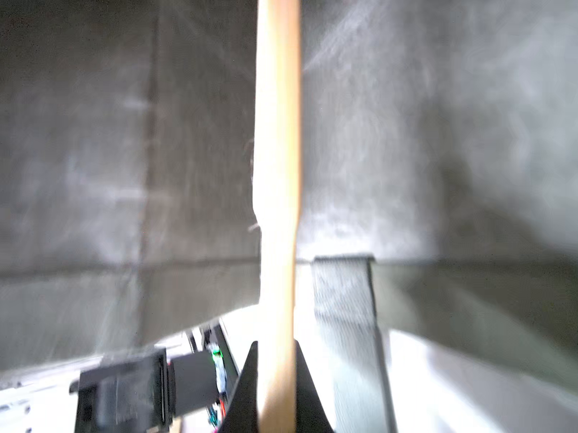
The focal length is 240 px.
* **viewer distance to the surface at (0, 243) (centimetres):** 7.6
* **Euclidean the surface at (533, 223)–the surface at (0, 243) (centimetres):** 16.7
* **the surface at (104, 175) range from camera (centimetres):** 9.7
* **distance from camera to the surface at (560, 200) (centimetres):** 7.0
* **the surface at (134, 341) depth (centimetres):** 9.3
